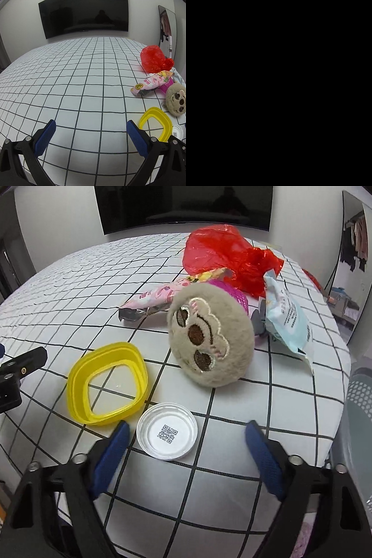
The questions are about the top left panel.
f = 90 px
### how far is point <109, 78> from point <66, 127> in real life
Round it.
~16 centimetres

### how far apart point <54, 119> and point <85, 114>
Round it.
~7 centimetres

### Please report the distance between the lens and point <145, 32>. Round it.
~101 centimetres

